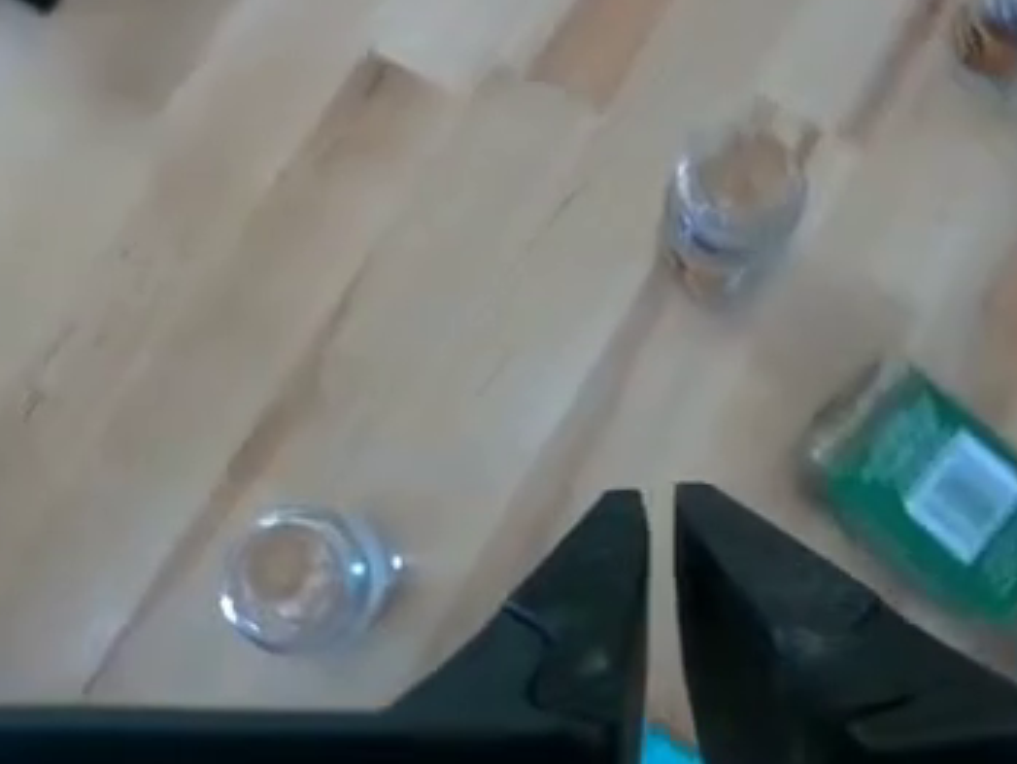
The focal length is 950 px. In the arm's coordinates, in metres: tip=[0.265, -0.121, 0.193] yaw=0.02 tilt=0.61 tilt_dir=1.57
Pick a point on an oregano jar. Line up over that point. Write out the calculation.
Oregano jar: pixel (977, 523)
Spot straight below the gripper: (584, 583)
Offset right in the picture ≈ 0.108 m
Offset up in the picture ≈ 0.015 m
Picture right, in the arm's axes = (cos(yaw), sin(yaw)) = (cos(0.02), sin(0.02)) = (1.000, 0.020)
Picture up, in the arm's axes = (-sin(yaw), cos(yaw)) = (-0.020, 1.000)
Move = offset right × picture right + offset up × picture up = 0.108 × (1.000, 0.020) + 0.015 × (-0.020, 1.000) = (0.108, 0.017) m
New position = tip + move = (0.265, -0.121) + (0.108, 0.017) = (0.373, -0.104) m
Distance to move = √(0.108² + 0.017²) = 0.109 m
Lined up to begin with (within 0.02 m)? 0.109 ≥ 0.02, so no
